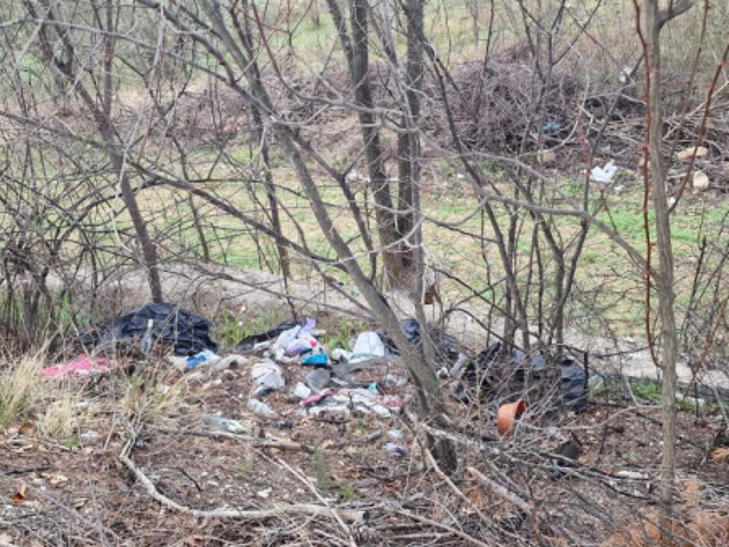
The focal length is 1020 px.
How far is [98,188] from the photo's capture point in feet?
18.3

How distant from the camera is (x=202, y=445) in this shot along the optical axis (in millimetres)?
4389

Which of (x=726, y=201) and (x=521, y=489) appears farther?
(x=726, y=201)

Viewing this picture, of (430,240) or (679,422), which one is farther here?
(430,240)

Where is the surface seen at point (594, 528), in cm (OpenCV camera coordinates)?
(73, 81, 326)

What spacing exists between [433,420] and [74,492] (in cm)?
138

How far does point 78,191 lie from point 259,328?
1.57 meters

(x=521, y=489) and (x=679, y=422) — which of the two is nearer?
(x=521, y=489)

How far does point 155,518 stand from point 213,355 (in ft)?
7.43

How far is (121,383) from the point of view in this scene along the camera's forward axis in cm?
482

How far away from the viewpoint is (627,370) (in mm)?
5464

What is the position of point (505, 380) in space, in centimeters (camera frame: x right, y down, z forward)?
(61, 46, 441)

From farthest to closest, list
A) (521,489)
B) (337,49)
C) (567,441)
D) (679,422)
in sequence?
1. (337,49)
2. (679,422)
3. (567,441)
4. (521,489)

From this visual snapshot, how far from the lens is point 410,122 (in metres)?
3.55

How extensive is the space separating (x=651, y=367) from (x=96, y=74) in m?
3.56

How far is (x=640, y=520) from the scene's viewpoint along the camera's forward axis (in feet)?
9.74

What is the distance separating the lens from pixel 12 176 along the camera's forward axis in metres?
5.36

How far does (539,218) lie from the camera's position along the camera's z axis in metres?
4.18

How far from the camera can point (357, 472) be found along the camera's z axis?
4281 millimetres

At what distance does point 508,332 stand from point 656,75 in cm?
253

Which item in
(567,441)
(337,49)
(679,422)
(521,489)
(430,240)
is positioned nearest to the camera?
(521,489)

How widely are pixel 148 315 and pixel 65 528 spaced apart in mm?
2715

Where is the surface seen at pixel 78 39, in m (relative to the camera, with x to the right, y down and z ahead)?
(-1.65, -1.35, 5.87)
